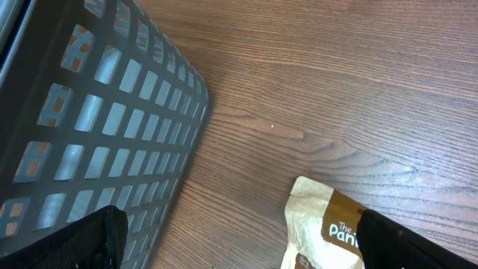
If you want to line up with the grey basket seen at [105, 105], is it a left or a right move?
left
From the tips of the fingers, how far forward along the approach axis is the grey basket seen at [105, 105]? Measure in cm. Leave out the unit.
9.6
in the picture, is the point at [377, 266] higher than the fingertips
no
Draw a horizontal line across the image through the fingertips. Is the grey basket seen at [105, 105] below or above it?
above
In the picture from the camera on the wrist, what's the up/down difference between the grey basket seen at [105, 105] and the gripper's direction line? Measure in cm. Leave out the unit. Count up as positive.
1.4
